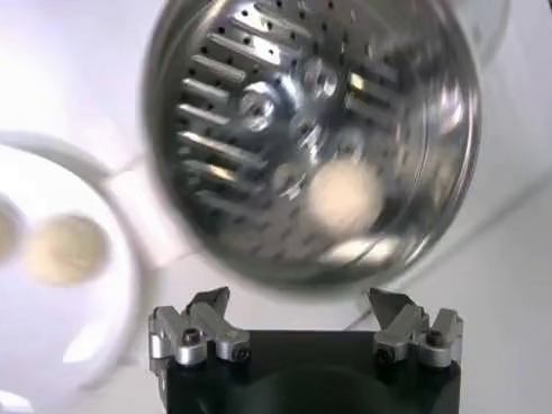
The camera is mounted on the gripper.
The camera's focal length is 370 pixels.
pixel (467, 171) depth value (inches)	13.3
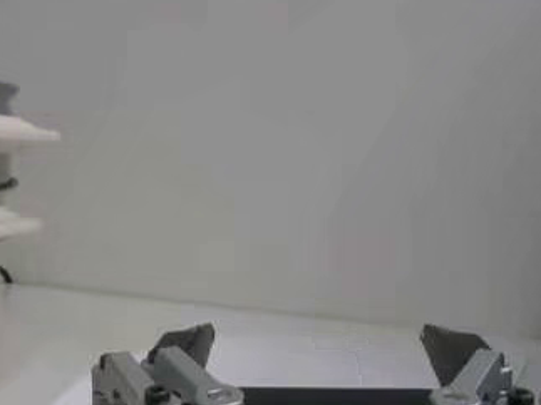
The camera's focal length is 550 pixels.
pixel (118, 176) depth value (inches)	25.7
